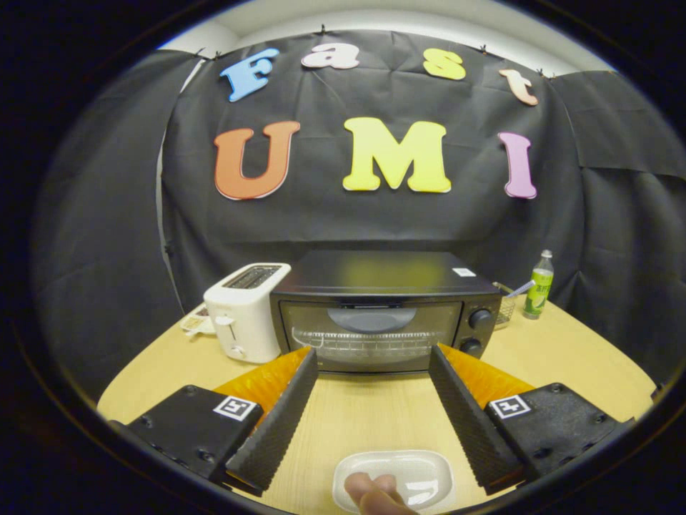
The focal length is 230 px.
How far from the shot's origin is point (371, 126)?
2.210 feet

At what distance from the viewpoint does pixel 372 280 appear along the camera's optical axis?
315 millimetres

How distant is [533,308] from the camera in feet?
1.400

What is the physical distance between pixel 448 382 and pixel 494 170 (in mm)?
832

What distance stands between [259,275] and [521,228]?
0.845 m

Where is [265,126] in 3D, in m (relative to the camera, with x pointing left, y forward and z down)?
(0.290, 0.671, -0.523)

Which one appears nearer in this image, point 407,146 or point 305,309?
point 305,309

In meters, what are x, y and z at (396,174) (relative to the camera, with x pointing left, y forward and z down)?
(-0.158, 0.676, -0.298)

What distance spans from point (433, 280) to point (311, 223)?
0.472 metres

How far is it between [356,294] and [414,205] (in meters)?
0.509

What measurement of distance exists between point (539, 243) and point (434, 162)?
53.7 centimetres

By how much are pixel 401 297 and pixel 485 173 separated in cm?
68.1

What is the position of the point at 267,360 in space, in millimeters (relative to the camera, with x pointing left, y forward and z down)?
(135, 353, 198)

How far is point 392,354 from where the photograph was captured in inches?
12.16

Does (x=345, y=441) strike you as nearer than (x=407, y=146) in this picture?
Yes

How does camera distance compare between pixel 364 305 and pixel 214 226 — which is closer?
pixel 364 305

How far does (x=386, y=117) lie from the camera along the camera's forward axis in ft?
2.202

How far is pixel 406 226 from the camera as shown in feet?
2.231

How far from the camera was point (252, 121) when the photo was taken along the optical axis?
668 millimetres

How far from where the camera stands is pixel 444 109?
0.650m

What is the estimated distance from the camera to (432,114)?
2.163ft
